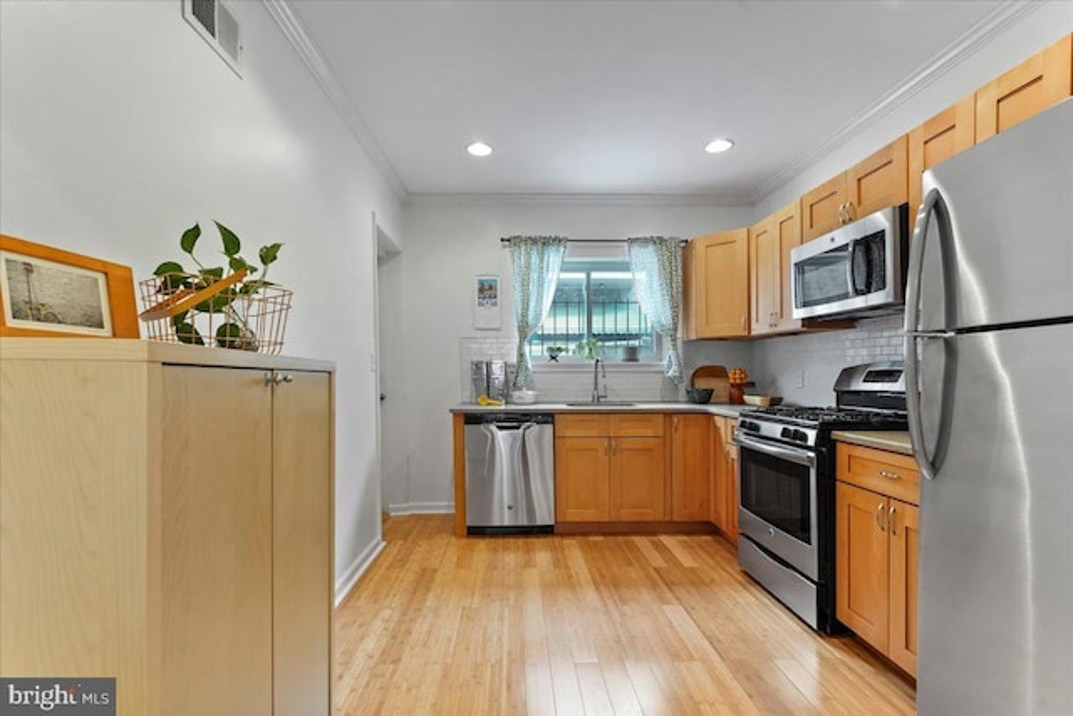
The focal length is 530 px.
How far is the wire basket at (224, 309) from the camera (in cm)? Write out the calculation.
Edges: (137, 298), (289, 317)
Real size ≈ 35.1 cm
Size in pixels = √((289 - 137)² + (317 - 298)²) = 153 px
Distance from the camera = focal length · real size / size in pixels = 530 · 35.1 / 153 = 121.6 cm
